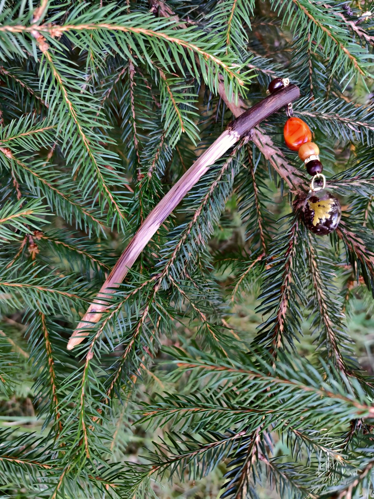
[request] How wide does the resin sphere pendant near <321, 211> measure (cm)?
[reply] 2.1 centimeters.
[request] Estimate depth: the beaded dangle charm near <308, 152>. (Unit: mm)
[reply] 194 millimeters.
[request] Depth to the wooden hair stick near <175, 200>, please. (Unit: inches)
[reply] 7.6 inches.
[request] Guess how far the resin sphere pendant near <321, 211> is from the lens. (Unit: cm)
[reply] 17.5 centimeters.
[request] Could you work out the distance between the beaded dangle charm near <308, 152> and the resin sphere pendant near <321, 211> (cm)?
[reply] 3.6 centimeters.
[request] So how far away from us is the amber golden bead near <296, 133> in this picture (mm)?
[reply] 196 millimeters.
